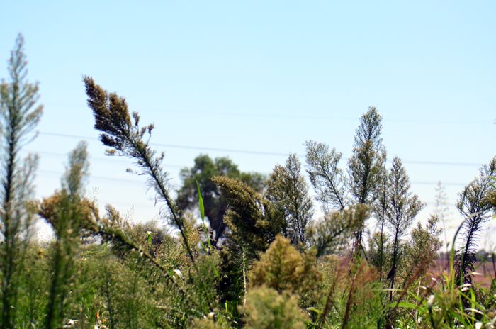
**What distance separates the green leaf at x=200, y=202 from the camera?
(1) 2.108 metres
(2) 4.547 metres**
1

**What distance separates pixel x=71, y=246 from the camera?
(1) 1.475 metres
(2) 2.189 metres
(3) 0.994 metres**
1

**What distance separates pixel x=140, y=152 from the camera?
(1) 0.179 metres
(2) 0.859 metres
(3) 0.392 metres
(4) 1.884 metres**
4

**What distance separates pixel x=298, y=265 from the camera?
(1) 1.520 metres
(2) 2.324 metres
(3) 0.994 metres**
1

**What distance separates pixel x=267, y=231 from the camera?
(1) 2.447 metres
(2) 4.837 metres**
1

